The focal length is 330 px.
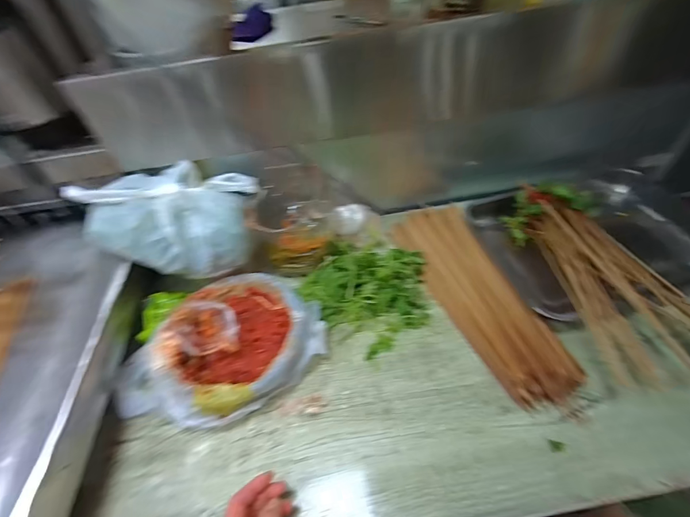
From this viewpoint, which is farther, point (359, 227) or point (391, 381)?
point (359, 227)

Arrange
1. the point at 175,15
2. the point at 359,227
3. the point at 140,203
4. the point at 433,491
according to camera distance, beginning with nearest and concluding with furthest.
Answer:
the point at 433,491
the point at 175,15
the point at 140,203
the point at 359,227

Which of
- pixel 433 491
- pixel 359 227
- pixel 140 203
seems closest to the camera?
pixel 433 491

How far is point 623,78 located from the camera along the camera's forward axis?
2.935 ft

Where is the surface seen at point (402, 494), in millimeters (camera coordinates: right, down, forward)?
(70, 290, 408)

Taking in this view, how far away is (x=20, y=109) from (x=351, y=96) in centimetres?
85.4

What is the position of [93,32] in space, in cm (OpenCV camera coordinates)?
(-37.7, -33.9, 49.9)

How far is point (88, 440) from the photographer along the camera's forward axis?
0.413 metres

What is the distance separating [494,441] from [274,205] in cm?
51.1

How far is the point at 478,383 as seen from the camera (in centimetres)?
47.8

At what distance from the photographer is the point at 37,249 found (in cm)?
66.6

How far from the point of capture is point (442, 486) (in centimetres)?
40.0

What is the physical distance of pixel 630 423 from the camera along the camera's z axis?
0.437 metres

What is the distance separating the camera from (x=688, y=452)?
0.415m

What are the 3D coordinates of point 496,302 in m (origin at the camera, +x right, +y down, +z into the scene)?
(0.250, 0.073, 0.549)

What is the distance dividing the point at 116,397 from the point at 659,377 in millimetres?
766

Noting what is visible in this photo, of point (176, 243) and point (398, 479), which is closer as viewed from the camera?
point (398, 479)

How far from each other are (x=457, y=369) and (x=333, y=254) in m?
0.289

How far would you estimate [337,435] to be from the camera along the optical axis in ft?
1.497

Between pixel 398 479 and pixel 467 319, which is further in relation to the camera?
pixel 467 319

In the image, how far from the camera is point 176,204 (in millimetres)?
508

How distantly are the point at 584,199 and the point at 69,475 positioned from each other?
952 millimetres

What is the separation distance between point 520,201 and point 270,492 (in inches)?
25.00
